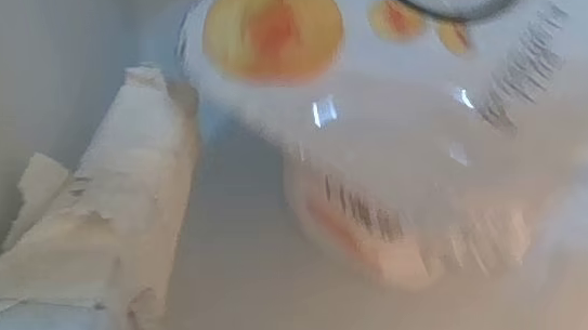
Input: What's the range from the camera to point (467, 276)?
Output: 0.154 metres
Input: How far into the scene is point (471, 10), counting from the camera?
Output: 0.110 metres
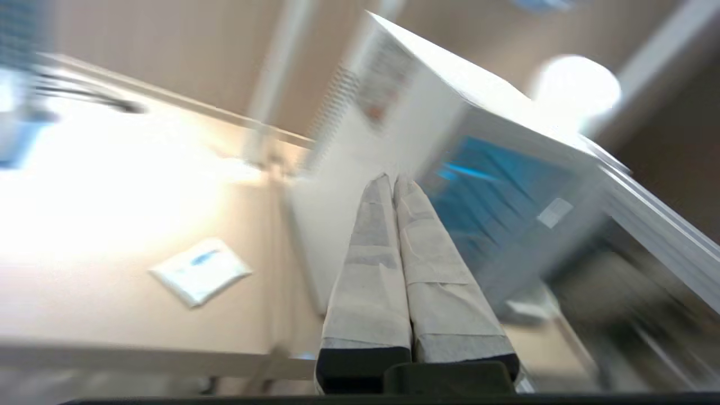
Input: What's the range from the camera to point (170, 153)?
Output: 0.835 metres
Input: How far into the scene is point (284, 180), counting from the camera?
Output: 0.883 metres
